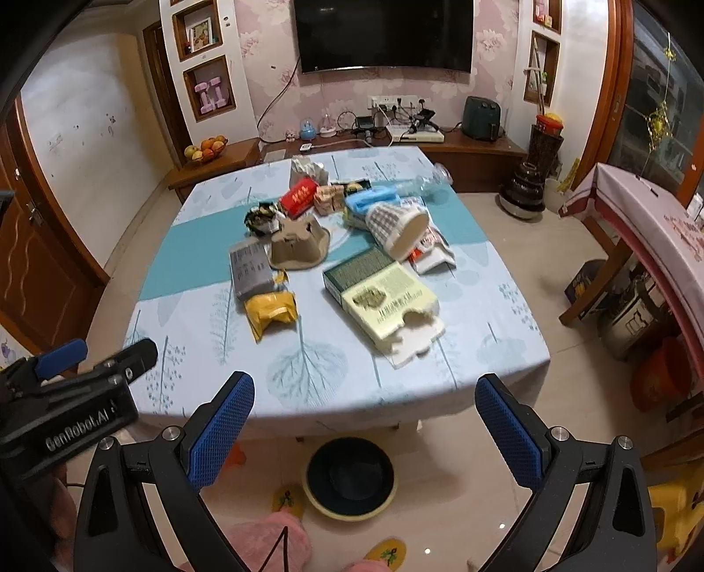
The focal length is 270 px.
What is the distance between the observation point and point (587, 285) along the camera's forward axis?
3.171 ft

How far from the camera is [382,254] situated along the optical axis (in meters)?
0.371

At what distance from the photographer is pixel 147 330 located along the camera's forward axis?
34.7cm

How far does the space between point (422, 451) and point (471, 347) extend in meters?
0.674

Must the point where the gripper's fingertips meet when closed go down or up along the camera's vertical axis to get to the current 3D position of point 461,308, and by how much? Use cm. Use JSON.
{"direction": "up", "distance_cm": 2.9}

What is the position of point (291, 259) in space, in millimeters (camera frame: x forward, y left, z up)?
(401, 110, 66)

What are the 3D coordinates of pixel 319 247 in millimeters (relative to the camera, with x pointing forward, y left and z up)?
(417, 70, 86)

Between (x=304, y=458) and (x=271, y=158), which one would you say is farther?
(x=271, y=158)

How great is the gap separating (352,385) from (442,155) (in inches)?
61.79

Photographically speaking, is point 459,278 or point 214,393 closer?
point 214,393

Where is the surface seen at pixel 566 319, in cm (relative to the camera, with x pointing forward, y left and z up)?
(103.4, -97.5, -7.8)

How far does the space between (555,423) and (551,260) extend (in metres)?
0.955

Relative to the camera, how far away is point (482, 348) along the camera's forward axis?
31.4 cm

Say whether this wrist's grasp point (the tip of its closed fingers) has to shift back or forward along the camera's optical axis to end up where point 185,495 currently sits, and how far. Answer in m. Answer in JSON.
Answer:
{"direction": "back", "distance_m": 0.086}

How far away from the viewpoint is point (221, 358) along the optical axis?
31.9 cm

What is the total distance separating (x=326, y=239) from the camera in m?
0.433

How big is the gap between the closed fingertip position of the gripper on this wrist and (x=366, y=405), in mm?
177

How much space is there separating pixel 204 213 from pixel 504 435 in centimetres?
66.9

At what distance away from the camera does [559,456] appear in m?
0.054

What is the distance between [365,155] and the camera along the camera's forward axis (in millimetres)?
646

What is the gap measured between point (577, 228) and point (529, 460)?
220.4cm

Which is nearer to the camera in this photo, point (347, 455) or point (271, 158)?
point (347, 455)

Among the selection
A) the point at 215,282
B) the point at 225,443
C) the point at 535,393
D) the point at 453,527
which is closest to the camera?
the point at 225,443

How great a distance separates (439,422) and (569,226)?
1705 millimetres

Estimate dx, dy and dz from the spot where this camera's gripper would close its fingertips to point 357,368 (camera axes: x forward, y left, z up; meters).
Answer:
(0.180, 0.008, -0.040)

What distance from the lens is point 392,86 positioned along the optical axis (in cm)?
134.8

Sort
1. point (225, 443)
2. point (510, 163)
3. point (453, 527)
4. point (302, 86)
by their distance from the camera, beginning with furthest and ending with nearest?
1. point (510, 163)
2. point (302, 86)
3. point (453, 527)
4. point (225, 443)
